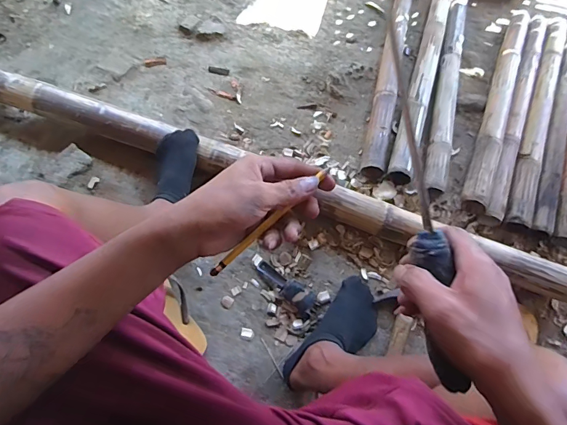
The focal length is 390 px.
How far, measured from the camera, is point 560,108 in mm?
970

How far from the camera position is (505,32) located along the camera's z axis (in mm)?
1090

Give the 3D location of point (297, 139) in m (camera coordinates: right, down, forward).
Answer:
(0.033, -0.176, 0.940)

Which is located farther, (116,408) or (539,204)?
(539,204)

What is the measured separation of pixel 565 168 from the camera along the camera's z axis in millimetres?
917

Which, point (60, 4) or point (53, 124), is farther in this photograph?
point (60, 4)

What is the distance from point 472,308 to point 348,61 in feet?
3.004

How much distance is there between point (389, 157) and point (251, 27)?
54.8cm

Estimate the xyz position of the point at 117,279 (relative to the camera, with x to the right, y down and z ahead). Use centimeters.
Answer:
(-13.0, 5.2, 30.7)

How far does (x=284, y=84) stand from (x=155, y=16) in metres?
0.427

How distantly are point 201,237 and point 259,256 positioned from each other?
51.5 cm

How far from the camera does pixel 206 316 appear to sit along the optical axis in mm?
786

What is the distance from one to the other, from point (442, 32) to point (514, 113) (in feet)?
0.962

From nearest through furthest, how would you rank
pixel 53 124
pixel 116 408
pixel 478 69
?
pixel 116 408 < pixel 53 124 < pixel 478 69

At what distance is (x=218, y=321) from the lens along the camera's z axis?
2.549 feet

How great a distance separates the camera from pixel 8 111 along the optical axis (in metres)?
0.982

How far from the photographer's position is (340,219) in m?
0.814

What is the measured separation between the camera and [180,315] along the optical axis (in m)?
0.759

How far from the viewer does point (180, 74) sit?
1.017 m

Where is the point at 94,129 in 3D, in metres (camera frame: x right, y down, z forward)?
(-0.419, -0.186, 0.860)

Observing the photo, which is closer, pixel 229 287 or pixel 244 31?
pixel 229 287

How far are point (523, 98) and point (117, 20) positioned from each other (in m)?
1.094

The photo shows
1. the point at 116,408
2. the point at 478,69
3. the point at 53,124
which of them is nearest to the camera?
the point at 116,408
